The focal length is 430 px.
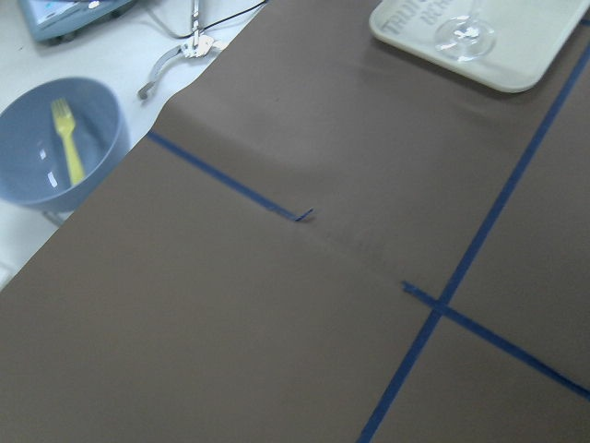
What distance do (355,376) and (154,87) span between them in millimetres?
449

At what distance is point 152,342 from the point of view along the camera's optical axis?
0.404 metres

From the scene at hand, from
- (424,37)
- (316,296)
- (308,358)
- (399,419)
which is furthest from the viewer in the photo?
(424,37)

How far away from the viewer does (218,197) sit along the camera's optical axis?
466 mm

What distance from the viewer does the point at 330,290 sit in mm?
409

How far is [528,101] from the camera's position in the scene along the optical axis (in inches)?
18.46

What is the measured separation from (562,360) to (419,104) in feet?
0.964

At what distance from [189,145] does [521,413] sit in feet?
1.362

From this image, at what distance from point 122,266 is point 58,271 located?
70mm

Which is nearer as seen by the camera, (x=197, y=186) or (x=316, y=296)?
(x=316, y=296)

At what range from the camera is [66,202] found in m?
0.478

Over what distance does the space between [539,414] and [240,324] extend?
0.855 ft

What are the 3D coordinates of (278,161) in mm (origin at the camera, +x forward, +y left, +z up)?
(476, 18, 70)

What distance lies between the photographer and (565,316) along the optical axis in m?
0.374

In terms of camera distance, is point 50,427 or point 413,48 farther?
point 413,48

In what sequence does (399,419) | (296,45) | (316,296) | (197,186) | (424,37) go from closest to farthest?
(399,419)
(316,296)
(197,186)
(424,37)
(296,45)

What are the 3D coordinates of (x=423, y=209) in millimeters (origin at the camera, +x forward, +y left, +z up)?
(434, -130, 15)

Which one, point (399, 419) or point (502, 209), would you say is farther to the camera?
point (502, 209)

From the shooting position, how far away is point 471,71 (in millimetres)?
478

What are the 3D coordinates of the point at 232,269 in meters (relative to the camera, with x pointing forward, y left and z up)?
(0.427, 0.062, -0.046)

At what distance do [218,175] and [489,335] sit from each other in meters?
0.308

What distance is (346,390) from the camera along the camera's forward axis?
366 mm

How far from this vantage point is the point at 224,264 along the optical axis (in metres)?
0.430
